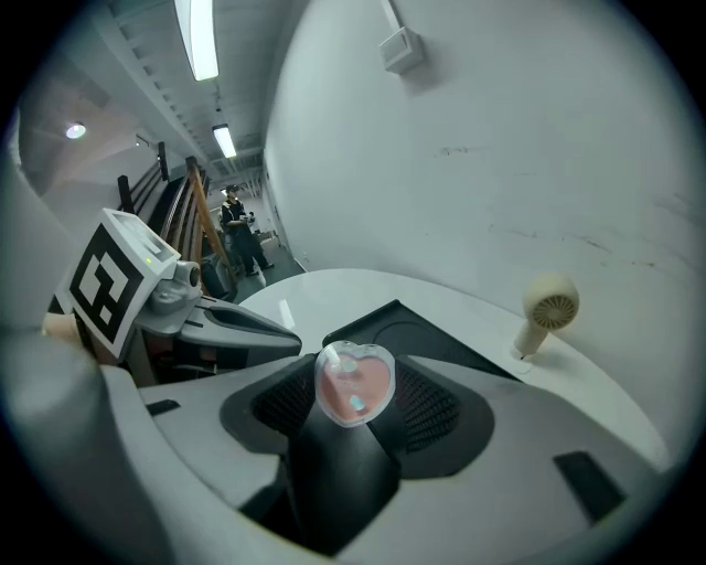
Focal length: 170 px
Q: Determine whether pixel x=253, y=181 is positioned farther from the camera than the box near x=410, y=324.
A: Yep
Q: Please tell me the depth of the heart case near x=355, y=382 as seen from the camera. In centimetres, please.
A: Roughly 10.6 centimetres from the viewpoint.
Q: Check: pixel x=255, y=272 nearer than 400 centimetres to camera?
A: Yep
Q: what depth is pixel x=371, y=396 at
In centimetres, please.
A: Its depth is about 10.3 centimetres.
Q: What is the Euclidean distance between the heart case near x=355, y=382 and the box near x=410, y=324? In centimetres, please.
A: It's about 14.7 centimetres.
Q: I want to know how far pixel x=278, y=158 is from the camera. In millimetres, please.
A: Estimated at 1620 millimetres.
